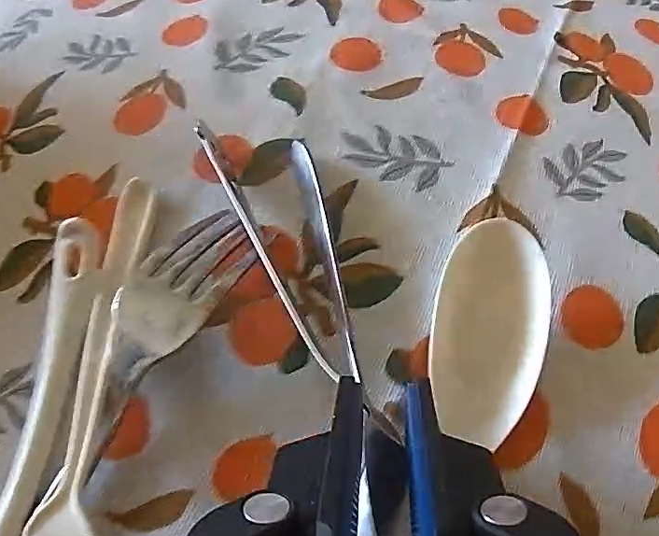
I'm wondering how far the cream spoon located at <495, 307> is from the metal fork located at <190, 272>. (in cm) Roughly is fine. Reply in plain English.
The metal fork located at <190, 272> and the cream spoon located at <495, 307> are 9 cm apart.
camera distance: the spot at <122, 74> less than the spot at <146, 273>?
no
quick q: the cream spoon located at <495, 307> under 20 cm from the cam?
yes
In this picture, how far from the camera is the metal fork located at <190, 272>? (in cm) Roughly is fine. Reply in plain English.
The metal fork located at <190, 272> appears at a camera distance of 17 cm.
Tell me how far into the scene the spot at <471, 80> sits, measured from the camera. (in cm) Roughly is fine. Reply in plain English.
The spot at <471, 80> appears at a camera distance of 21 cm.
